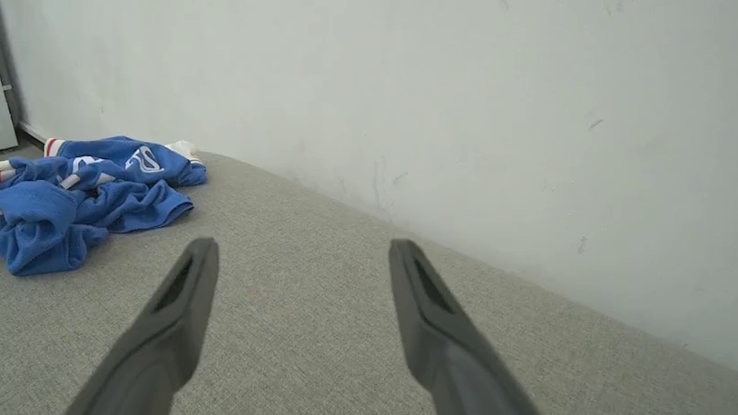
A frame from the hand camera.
What depth would a depth sensor at the camera report for the surface at 638,241 (cm)? Return JSON. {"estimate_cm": 47.0}
The surface at 23,333 or the surface at 569,290, farther from camera? Return JSON. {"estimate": "surface at 569,290"}
Pick the farther one: the surface at 215,356 or the surface at 495,291. Return JSON. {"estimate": "surface at 495,291"}
Could you estimate how far the surface at 446,254 is from the camera (cm)? Return JSON. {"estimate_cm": 45.5}
